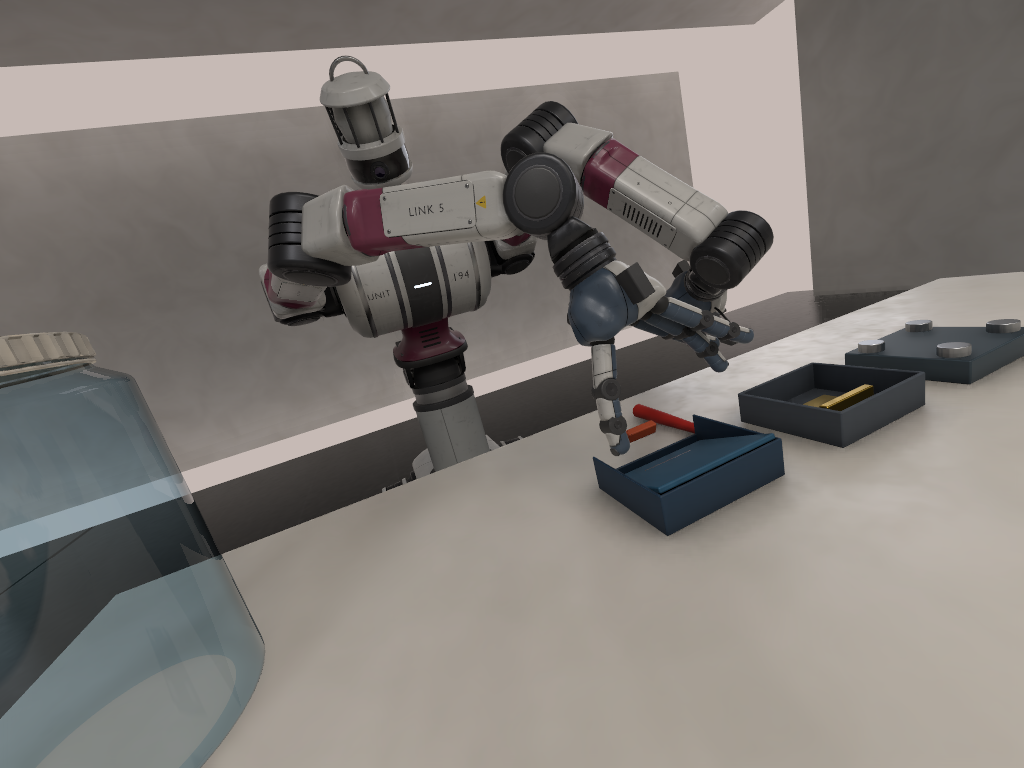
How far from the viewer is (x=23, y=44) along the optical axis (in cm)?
253.7

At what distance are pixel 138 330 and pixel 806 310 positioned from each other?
687.0 centimetres

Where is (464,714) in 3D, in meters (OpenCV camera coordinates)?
(-0.029, 0.202, 0.240)

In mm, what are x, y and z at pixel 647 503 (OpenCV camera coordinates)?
(123, 109, 356)

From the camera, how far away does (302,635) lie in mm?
338

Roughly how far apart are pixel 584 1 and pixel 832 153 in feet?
9.910

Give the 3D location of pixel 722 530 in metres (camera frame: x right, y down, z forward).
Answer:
(0.179, 0.125, 0.334)

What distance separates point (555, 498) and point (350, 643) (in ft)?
0.774

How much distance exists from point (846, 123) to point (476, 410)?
5356 millimetres

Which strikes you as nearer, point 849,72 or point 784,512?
point 784,512

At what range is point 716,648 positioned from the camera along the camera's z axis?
0.240 meters

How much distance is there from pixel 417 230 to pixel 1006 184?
204.50 inches

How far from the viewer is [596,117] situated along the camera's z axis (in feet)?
17.105

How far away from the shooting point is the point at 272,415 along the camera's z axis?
14.436 ft

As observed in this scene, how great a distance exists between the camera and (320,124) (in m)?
4.169

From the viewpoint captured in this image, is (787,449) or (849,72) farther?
(849,72)

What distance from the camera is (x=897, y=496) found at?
0.322 metres

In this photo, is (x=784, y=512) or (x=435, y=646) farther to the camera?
(x=784, y=512)

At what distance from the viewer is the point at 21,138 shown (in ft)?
11.258

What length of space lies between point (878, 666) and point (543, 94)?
6.060 metres

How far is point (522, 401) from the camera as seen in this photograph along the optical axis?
11.687 ft

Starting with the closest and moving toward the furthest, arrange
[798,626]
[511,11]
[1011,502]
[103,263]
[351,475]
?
[798,626] < [1011,502] < [351,475] < [511,11] < [103,263]

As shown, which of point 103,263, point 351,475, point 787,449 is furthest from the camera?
point 103,263
